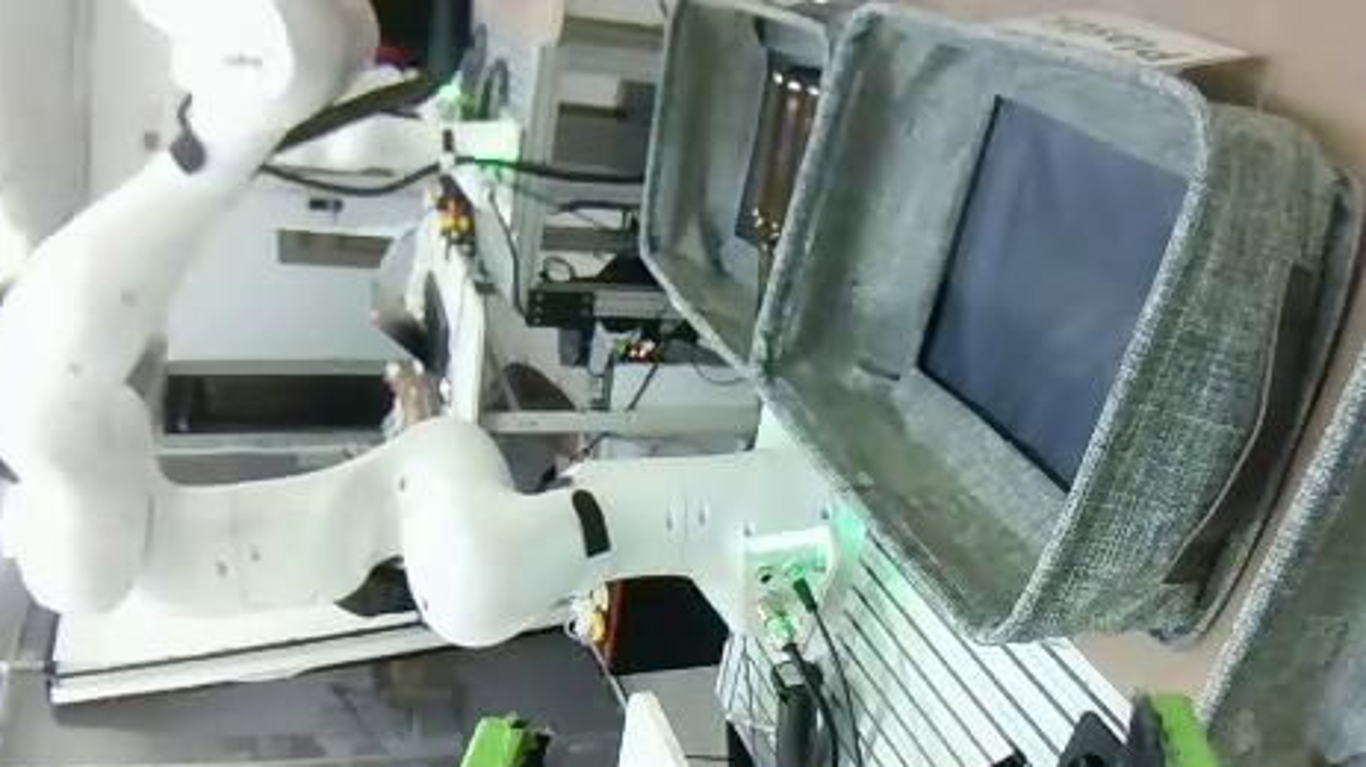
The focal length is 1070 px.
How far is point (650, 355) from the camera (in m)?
2.458
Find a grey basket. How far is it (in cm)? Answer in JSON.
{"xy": [874, 438], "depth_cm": 56.6}
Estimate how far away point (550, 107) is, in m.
2.040
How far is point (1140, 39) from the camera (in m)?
0.420
